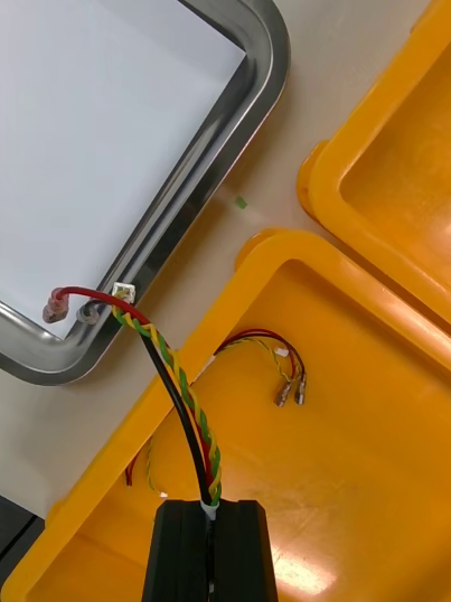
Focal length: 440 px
What's the distance from my viewpoint to the metal tray seen at [261, 53]? Answer: 23.4cm
Depth to pixel [360, 134], please. Answer: 20.5cm
Tell which is farther away: pixel [278, 194] or pixel [308, 566]. Answer: pixel [308, 566]
What depth does the camera see pixel [363, 184] at? Answer: 27.6cm
I want to know how far pixel [259, 384] is from the camera. Answer: 30.8cm
